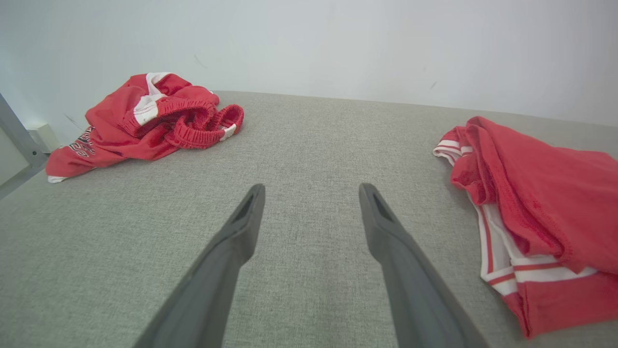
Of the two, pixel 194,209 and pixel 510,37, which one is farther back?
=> Pixel 510,37
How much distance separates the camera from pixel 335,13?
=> 0.495 m
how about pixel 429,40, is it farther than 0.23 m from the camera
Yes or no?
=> Yes
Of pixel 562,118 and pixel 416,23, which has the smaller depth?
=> Pixel 416,23
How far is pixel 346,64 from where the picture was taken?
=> 0.554 m
